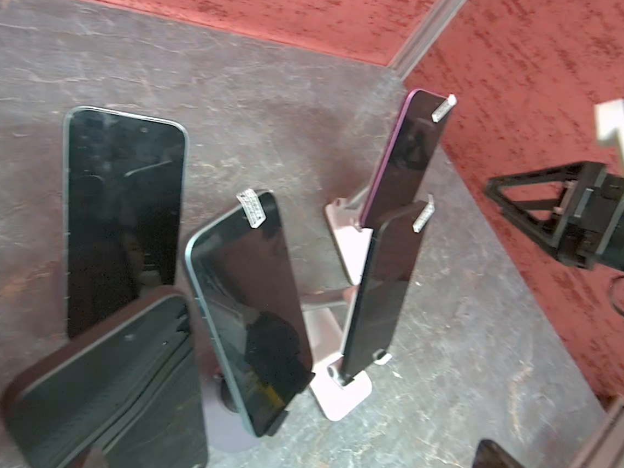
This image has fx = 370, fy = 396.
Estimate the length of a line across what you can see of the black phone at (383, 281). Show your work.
Physical size ≈ 14.7 cm
Edge pixels: (357, 374), (406, 206)
Apparent size = √((406 − 357)² + (374 − 206)²) = 175 px
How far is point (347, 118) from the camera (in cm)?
62.1
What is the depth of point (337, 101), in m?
0.632
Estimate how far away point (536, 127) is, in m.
0.664
